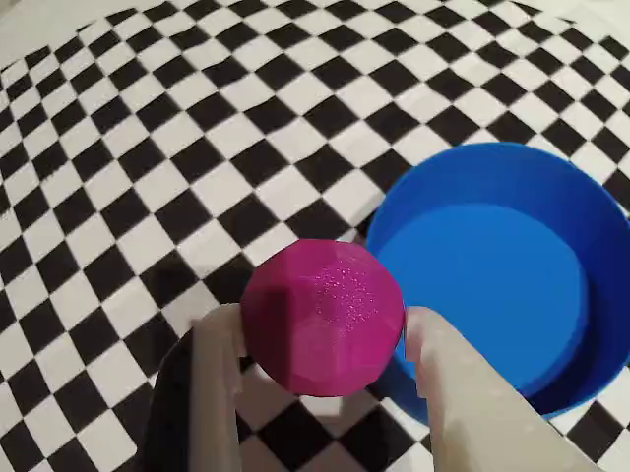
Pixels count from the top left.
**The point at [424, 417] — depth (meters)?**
That's 0.167 m.

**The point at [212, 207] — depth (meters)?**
It's 0.219 m away.

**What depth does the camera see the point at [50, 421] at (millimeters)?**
Depth: 169 mm.

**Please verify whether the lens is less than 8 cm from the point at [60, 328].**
No.

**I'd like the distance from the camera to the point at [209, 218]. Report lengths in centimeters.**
I'd estimate 21.6 cm.

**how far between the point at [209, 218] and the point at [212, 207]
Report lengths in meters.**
0.005 m

